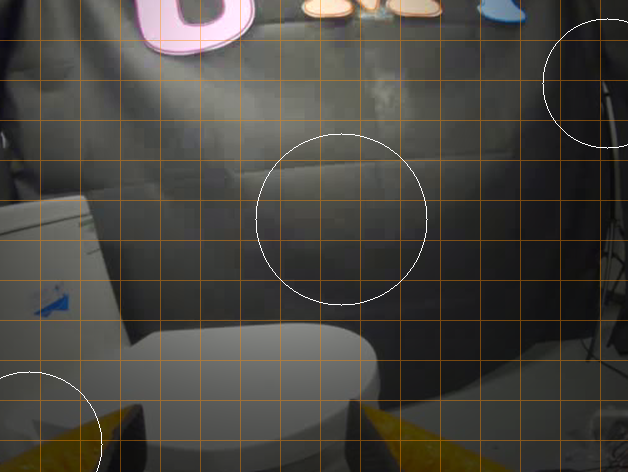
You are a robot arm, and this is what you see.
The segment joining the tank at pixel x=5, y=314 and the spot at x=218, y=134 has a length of 56.0 centimeters.
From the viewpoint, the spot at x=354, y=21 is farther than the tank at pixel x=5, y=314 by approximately 35.1 centimeters.
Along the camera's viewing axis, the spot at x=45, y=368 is 44.8 centimeters out.
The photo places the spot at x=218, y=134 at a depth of 79.8 centimeters.
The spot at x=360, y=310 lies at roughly 90.7 centimeters from the camera.
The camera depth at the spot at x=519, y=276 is 95.9 centimeters.
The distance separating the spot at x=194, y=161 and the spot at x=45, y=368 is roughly 54.1 centimeters.
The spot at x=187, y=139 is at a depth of 79.7 centimeters.
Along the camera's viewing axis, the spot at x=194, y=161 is 80.6 centimeters out.
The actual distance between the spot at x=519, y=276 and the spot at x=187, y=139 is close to 87.3 centimeters.
